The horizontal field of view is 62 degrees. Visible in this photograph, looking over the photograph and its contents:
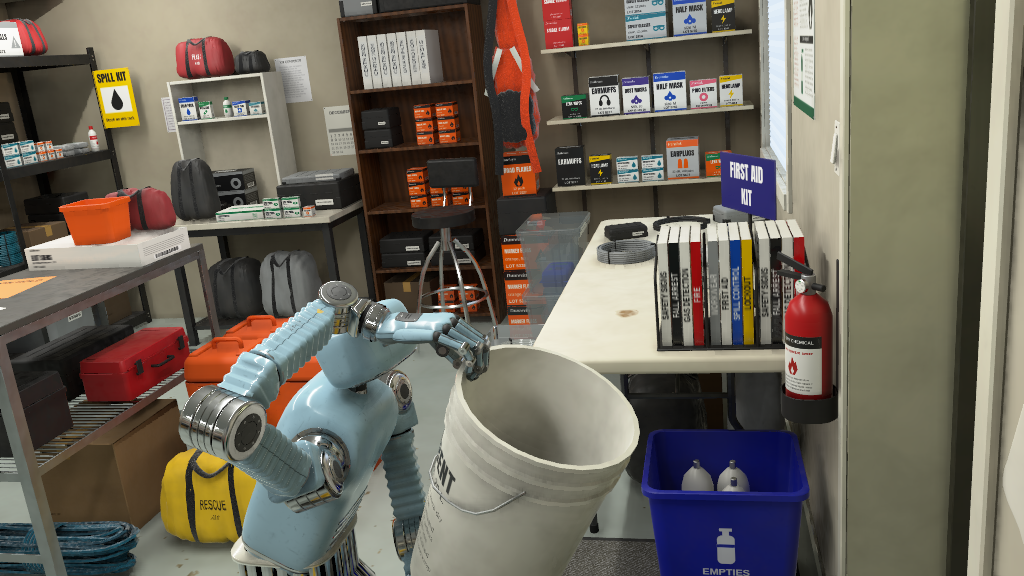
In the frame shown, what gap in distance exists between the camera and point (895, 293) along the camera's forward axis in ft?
5.842

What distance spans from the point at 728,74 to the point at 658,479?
106.40 inches

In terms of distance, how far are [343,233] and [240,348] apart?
7.919 ft

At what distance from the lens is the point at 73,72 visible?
5574 mm

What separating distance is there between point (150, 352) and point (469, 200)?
6.624ft

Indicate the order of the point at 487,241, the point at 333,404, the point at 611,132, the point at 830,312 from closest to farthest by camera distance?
the point at 333,404 → the point at 830,312 → the point at 611,132 → the point at 487,241

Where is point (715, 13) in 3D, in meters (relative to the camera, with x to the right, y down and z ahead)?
(0.993, -1.339, 4.178)

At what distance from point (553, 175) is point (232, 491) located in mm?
2671

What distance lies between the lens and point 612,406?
1.478m

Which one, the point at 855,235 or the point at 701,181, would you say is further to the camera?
the point at 701,181

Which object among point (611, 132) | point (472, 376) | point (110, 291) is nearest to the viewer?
point (472, 376)

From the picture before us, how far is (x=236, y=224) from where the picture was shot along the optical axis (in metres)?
4.920

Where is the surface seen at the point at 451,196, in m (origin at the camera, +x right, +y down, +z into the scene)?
(-0.356, -0.539, 5.040)

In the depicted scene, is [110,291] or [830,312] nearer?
[830,312]

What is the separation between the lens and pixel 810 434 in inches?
104.30

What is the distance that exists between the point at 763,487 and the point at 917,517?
25.80 inches

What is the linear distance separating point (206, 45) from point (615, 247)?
314.4 cm

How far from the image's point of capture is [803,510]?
9.248 ft

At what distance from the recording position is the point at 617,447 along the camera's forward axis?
1.445 metres

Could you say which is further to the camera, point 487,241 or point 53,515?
point 487,241

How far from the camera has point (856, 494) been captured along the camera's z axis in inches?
75.58

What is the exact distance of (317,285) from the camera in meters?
5.210

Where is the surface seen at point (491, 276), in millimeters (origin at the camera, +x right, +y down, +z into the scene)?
(-128, -72, 5334)
